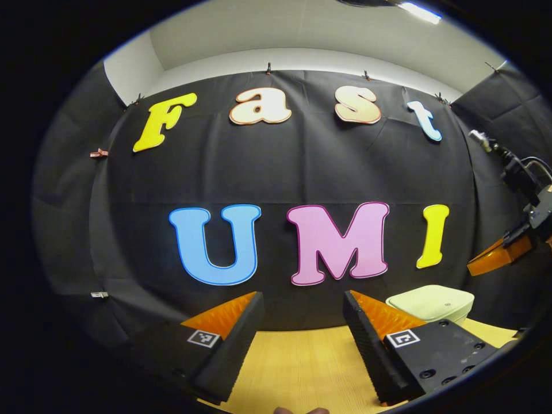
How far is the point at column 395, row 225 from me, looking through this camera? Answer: 21.7 inches
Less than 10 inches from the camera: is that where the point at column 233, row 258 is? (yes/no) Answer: No
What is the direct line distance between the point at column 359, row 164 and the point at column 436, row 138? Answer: 17.1 inches
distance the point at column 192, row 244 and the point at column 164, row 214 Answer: 6.8 inches
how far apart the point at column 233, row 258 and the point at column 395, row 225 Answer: 22.8 inches
